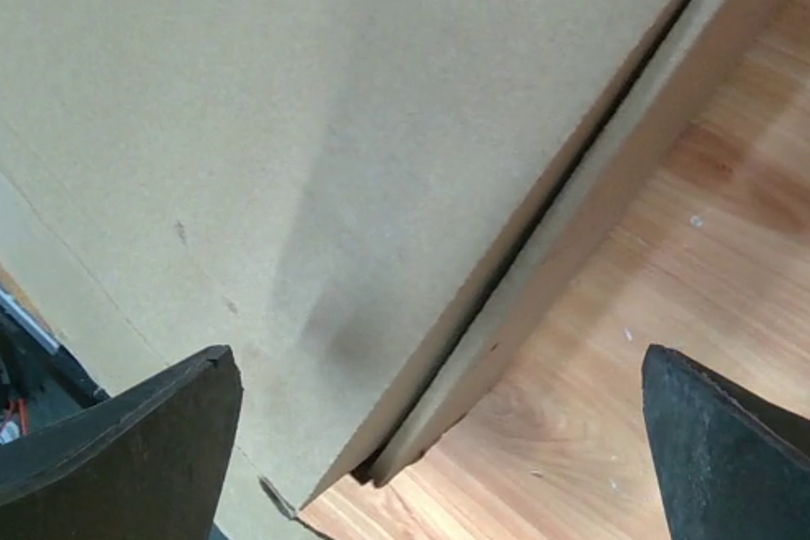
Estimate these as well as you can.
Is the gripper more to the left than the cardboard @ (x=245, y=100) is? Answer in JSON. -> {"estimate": false}
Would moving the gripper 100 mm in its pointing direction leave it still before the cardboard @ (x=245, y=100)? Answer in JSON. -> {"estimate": false}
